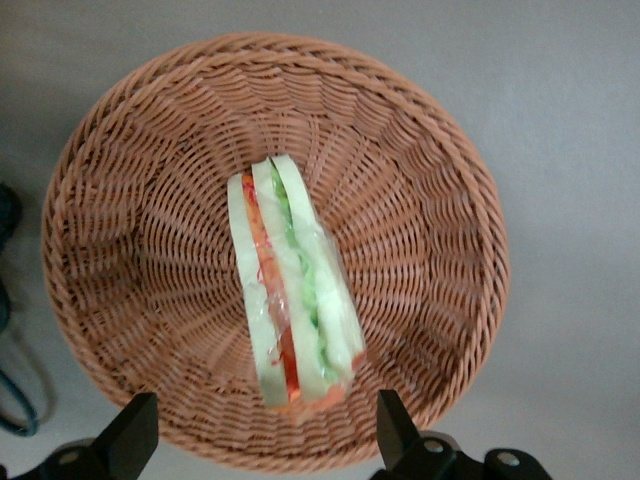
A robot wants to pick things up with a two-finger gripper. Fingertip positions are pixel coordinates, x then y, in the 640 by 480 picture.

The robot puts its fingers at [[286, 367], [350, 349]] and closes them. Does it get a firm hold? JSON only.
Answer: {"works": false, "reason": "too_narrow"}

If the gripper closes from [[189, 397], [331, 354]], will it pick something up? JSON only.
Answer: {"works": false, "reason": "finger_hits_object"}

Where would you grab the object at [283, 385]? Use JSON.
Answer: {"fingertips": [[242, 363], [359, 285]]}

